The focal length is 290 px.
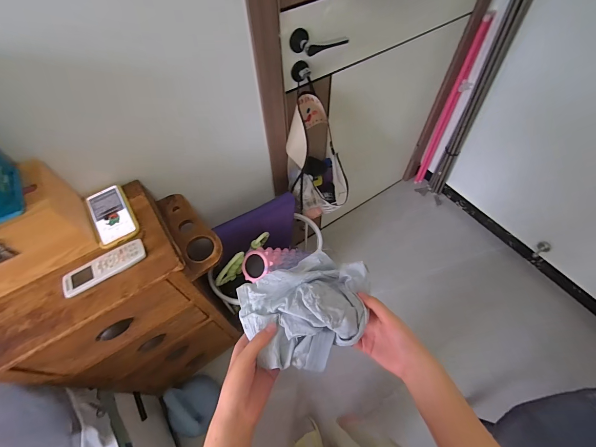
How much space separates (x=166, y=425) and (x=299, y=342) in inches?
38.82

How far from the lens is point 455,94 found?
134.5 centimetres

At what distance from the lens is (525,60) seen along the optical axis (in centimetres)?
108.9

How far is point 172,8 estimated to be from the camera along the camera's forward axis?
0.68 meters

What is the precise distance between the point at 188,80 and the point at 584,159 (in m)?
1.37

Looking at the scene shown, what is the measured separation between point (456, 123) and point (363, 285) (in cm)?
139.4

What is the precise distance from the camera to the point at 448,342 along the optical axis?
1885 millimetres

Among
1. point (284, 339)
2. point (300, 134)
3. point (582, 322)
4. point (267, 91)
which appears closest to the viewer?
point (284, 339)

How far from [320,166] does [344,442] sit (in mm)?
844

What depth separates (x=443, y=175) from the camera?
1.66m

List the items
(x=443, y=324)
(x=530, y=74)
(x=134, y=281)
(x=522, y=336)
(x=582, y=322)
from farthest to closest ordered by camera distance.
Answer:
(x=443, y=324), (x=522, y=336), (x=582, y=322), (x=530, y=74), (x=134, y=281)

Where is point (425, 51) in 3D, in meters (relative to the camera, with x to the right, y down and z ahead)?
(0.565, -0.760, 1.263)

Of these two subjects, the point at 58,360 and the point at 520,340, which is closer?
the point at 58,360

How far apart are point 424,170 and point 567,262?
804mm

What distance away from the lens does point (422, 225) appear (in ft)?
6.24

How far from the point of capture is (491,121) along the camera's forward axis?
1327 millimetres

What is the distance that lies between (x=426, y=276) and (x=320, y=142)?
1.36 metres

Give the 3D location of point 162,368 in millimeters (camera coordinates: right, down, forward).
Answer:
(-464, 495, 977)

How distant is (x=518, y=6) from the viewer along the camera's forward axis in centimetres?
101.0

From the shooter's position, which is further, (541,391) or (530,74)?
(541,391)

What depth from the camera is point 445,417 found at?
1.109 feet

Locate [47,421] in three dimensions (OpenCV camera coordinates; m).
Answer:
(-0.567, 0.448, 0.648)

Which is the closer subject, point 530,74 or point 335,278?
point 335,278
